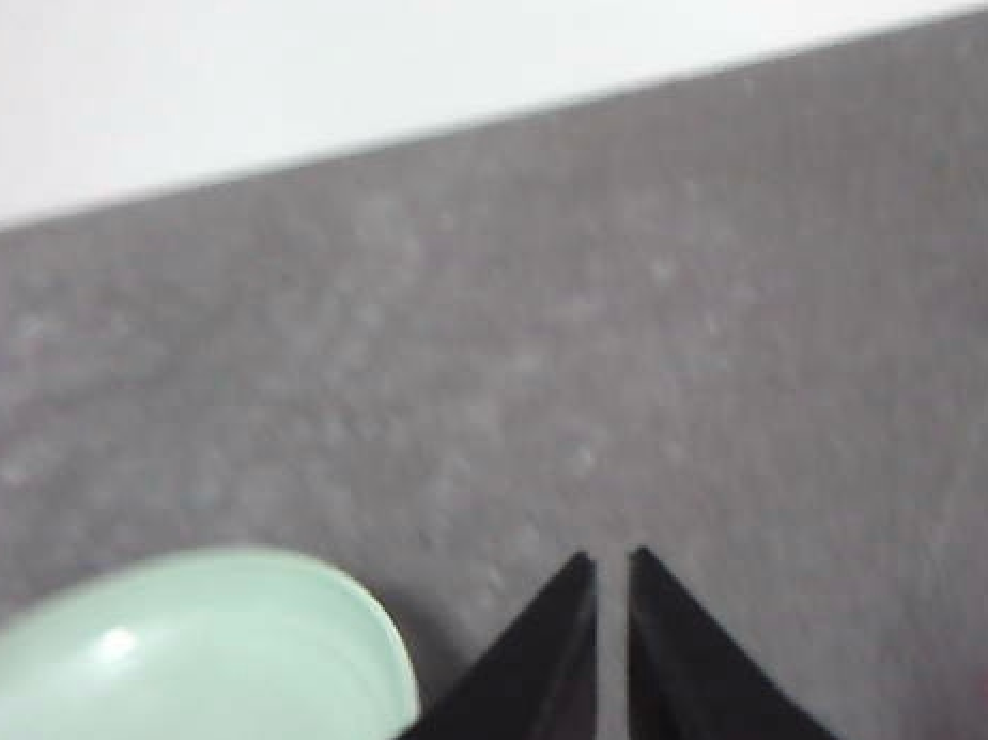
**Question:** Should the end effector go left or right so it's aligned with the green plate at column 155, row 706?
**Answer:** Left.

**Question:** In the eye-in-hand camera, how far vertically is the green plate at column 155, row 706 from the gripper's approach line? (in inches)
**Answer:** Down by 5.9 inches.

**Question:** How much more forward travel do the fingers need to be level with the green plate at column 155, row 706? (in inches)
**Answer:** Approximately 5.8 inches.

